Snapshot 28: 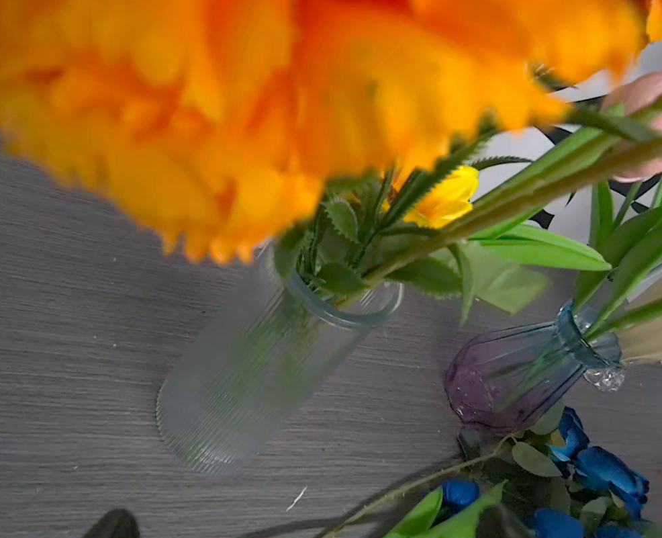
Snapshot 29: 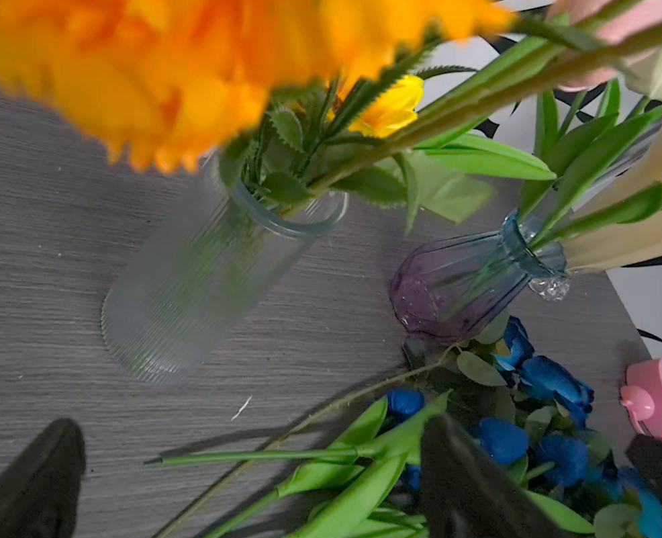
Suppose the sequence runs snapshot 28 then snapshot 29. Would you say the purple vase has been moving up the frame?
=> Yes
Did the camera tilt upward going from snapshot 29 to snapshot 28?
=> Yes
